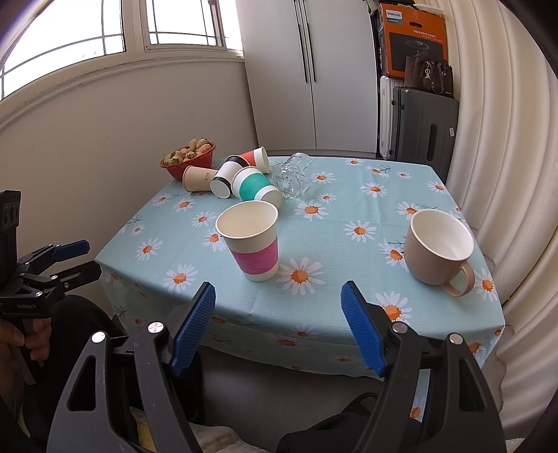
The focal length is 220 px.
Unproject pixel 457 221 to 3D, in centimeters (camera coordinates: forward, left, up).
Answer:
(22.8, -26.1, 1.5)

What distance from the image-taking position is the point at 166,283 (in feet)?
1.01

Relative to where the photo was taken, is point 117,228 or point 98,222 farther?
point 117,228

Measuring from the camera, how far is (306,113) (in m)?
1.49

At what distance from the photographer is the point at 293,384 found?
0.50 m

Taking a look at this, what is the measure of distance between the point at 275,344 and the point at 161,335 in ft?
0.86

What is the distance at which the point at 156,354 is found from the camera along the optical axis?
5.7 centimetres

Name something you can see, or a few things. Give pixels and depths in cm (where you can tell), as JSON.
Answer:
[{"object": "clear glass", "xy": [293, 174]}, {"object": "red cup", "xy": [256, 159], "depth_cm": 51.0}, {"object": "daisy tablecloth", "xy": [348, 216], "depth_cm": 37.7}, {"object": "pink-banded cup", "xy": [252, 240], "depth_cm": 23.3}, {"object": "beige mug", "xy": [437, 249]}, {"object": "tan cup", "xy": [198, 178], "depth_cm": 49.1}]

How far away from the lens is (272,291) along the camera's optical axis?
27.9 centimetres

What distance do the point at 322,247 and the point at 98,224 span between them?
77.8cm

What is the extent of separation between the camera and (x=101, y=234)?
1.990ft

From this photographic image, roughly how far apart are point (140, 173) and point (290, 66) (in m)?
1.31

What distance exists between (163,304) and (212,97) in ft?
4.17

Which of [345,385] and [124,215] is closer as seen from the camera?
[345,385]

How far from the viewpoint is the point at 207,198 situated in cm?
50.2

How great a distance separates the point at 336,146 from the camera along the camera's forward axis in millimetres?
1616

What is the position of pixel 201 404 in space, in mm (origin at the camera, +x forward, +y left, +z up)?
(445, 219, -504)

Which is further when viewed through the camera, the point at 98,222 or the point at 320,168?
the point at 98,222
